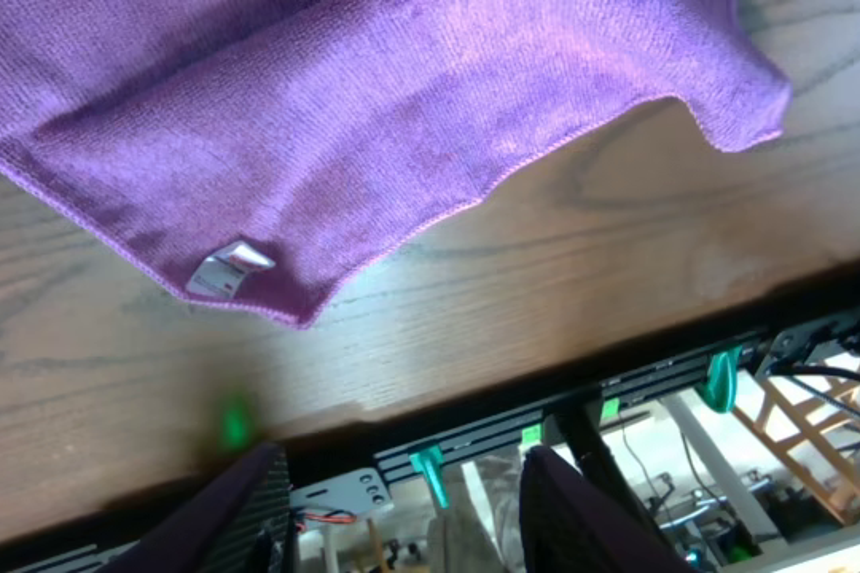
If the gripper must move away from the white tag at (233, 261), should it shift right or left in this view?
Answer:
right
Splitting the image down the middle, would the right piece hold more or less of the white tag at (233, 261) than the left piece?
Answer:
less
